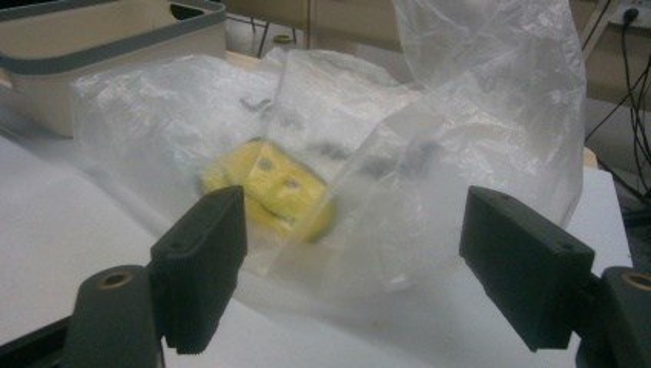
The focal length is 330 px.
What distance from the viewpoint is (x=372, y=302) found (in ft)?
0.750

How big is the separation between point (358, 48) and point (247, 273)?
2.382 metres

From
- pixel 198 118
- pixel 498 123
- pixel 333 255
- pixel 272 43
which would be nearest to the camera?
pixel 498 123

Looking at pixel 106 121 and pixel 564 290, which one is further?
pixel 106 121

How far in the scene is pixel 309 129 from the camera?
0.982 ft

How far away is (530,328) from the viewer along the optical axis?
0.072 meters

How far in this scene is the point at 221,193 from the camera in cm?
9.3

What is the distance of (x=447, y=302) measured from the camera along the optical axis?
23.1 centimetres

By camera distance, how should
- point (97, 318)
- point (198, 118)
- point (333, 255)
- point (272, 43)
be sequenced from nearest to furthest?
point (97, 318)
point (333, 255)
point (198, 118)
point (272, 43)

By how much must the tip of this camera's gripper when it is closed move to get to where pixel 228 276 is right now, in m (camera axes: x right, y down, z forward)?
(-0.033, 0.017, -0.028)

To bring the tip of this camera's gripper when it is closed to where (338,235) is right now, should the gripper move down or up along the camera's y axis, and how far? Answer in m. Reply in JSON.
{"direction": "down", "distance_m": 0.027}

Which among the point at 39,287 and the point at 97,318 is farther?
the point at 39,287

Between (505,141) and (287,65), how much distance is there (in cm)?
24.2

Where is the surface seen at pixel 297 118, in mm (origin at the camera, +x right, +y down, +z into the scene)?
(-25, -59, 303)

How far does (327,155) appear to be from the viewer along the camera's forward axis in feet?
0.920

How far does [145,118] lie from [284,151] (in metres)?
0.115

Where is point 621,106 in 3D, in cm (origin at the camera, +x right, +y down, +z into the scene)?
(113.5, -29.8, 127.1)

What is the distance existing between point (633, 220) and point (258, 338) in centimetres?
133.4

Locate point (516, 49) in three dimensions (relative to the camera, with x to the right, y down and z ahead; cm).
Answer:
(9.1, -6.4, 15.7)

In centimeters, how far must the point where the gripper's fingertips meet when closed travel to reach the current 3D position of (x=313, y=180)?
14.2

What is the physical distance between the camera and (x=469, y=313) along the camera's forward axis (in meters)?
0.226

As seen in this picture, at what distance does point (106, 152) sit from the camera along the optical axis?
27.8 cm

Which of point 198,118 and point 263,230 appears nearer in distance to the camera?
point 263,230

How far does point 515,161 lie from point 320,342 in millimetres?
151

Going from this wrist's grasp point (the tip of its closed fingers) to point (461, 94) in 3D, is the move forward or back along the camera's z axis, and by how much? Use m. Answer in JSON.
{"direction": "forward", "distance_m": 0.060}

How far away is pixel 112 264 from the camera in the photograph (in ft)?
0.793

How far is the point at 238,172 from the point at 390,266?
130 millimetres
